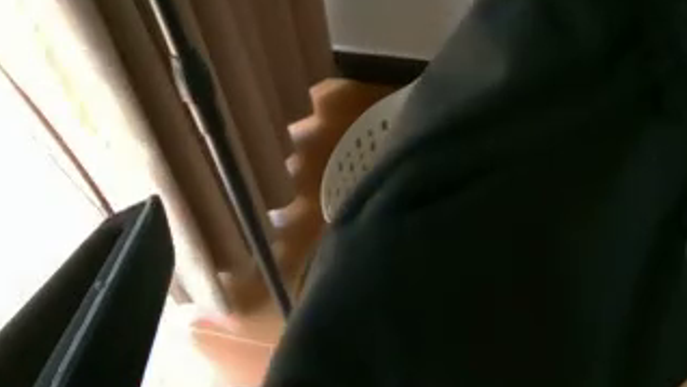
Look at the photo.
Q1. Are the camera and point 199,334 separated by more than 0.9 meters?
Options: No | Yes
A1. Yes

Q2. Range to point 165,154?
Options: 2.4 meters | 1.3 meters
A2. 1.3 meters

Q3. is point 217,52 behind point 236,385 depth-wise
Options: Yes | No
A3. No

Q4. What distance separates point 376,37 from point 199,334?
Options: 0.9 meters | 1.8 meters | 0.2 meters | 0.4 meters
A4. 0.9 meters

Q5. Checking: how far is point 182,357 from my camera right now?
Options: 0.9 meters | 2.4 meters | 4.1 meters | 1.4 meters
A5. 1.4 meters

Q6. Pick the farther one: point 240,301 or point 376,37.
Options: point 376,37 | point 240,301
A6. point 376,37

